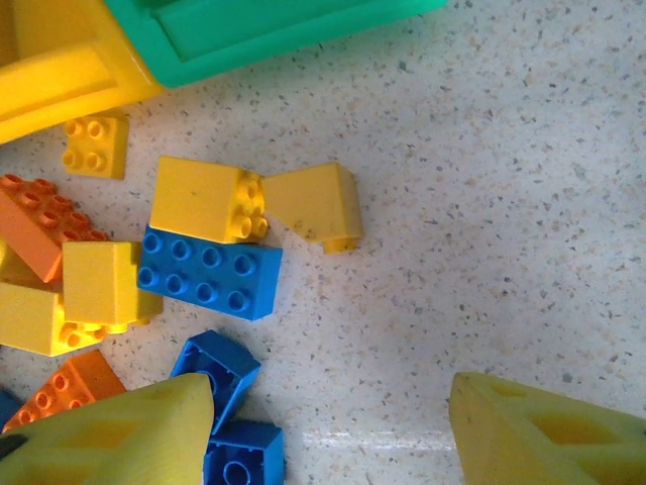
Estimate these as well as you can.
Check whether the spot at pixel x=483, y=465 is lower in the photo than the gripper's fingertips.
Yes.
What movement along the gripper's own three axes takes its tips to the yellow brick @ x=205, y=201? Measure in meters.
Left 0.051 m / up 0.017 m / forward 0.086 m.
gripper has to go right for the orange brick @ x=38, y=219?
No.
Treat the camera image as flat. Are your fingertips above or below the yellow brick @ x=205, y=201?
Below.
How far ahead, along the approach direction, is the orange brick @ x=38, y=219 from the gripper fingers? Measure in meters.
Approx. 0.111 m.
